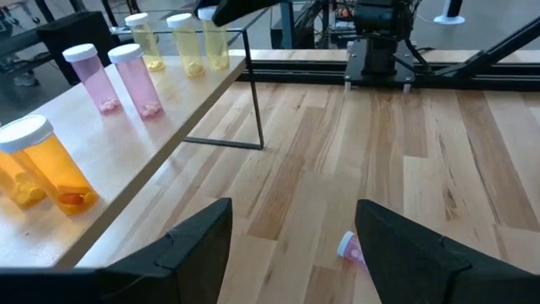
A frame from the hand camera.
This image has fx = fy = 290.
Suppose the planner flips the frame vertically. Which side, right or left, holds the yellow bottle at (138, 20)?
Left.
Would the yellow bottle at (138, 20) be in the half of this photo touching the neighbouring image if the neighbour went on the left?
Yes.
